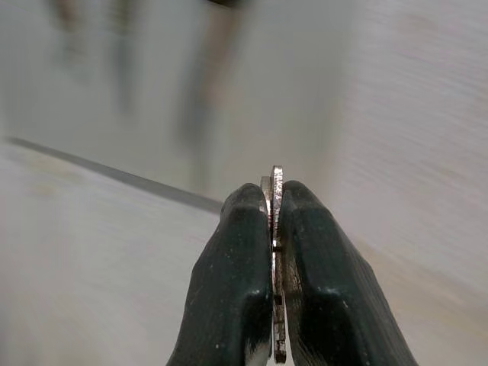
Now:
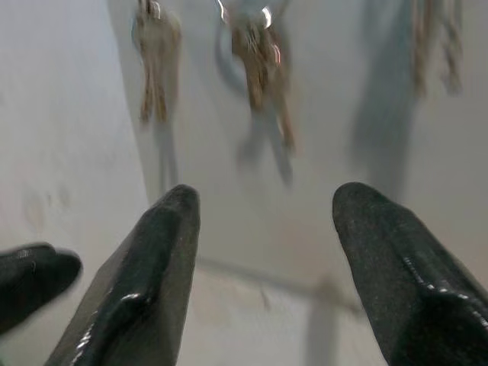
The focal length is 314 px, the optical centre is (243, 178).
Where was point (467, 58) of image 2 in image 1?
[164, 27]
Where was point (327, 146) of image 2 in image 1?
[109, 67]
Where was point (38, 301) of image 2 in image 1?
out of view
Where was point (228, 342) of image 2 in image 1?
[58, 210]
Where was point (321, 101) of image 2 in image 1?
[106, 36]
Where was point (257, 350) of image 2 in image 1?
[76, 213]
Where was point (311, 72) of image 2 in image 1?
[101, 17]
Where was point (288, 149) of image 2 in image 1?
[90, 66]
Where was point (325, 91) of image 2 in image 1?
[108, 30]
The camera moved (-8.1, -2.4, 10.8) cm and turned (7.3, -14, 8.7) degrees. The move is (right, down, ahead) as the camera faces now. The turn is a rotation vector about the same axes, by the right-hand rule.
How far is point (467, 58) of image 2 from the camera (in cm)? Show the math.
In image 1: (164, 27)
Lens distortion: small
With the camera's turn undone = (164, 27) rotated by (-7.3, 14, -8.7) degrees = (227, 85)
Parallax in x = 227 − 467 = -240 px
Pixels from centre = 227 − 243 = -16 px
Depth = (focal length × move right − pixels from centre × move ahead) ÷ parallax = (314 × (-8.1) − (-16) × 10.8) ÷ (-240) = (-2543.4 − (-172.8)) ÷ (-240) = -2370.6 ÷ (-240) = 9.9 cm
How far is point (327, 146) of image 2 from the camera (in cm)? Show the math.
In image 1: (109, 67)
Lens distortion: small
With the camera's turn undone = (109, 67) rotated by (-7.3, 14, -8.7) degrees = (185, 130)
Parallax in x = 185 − 327 = -142 px
Pixels from centre = 185 − 243 = -58 px
Depth = (focal length × move right − pixels from centre × move ahead) ÷ parallax = (314 × (-8.1) − (-58) × 10.8) ÷ (-142) = (-2543.4 − (-626.4)) ÷ (-142) = -1917 ÷ (-142) = 13.5 cm
